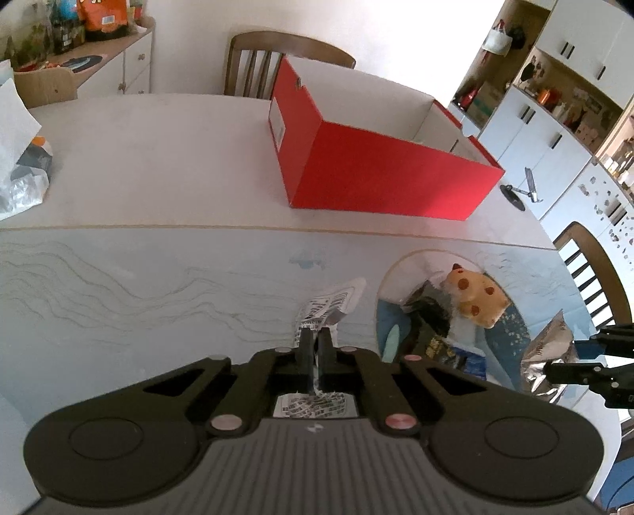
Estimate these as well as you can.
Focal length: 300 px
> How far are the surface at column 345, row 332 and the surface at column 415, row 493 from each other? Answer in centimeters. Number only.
20.9
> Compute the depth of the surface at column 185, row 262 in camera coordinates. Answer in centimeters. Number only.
23.9
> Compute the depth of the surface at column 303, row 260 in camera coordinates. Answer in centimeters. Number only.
27.8
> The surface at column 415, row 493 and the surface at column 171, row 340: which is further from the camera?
surface at column 171, row 340
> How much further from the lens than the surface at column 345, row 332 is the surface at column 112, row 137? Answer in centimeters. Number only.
6.0
